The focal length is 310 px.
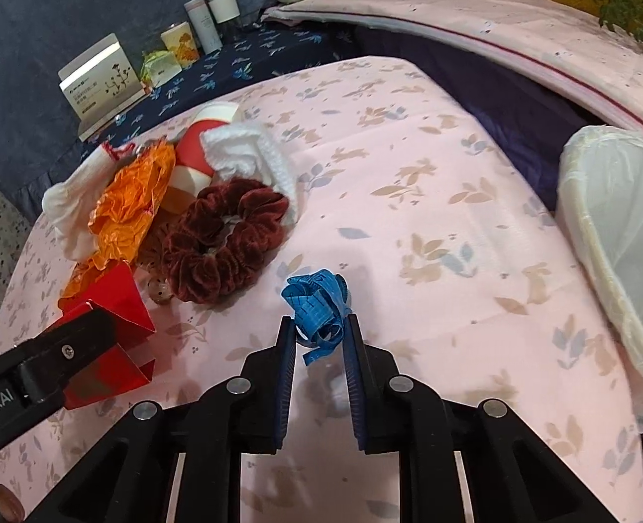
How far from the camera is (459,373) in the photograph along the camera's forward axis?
13.0 cm

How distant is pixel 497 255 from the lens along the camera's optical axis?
0.156 m

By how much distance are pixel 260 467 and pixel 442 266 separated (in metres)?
0.143

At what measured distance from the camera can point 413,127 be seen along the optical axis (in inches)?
9.16

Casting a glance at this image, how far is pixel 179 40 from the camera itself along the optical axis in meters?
0.622

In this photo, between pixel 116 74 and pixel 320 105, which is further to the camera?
pixel 116 74

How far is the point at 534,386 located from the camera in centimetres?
11.4

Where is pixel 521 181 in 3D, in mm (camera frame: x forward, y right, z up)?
(181, 143, 56)

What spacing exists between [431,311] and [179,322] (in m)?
0.152

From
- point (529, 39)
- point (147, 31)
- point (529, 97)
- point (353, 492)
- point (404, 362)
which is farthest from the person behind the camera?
point (147, 31)

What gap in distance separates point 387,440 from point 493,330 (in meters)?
0.100

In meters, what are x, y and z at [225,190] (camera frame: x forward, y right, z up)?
(0.189, -0.062, 0.046)

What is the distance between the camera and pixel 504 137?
507 millimetres

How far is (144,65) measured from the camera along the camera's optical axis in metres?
0.665

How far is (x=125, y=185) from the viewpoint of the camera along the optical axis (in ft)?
0.558

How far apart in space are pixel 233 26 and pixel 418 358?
100.9cm

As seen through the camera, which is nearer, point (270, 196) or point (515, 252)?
point (515, 252)

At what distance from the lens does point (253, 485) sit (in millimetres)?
120

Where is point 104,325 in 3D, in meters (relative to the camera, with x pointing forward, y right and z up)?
(0.108, -0.094, -0.029)

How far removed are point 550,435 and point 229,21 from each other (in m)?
1.077

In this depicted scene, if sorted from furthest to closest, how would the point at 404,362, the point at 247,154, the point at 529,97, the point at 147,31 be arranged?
the point at 147,31
the point at 529,97
the point at 247,154
the point at 404,362

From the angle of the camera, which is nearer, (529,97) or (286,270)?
(286,270)
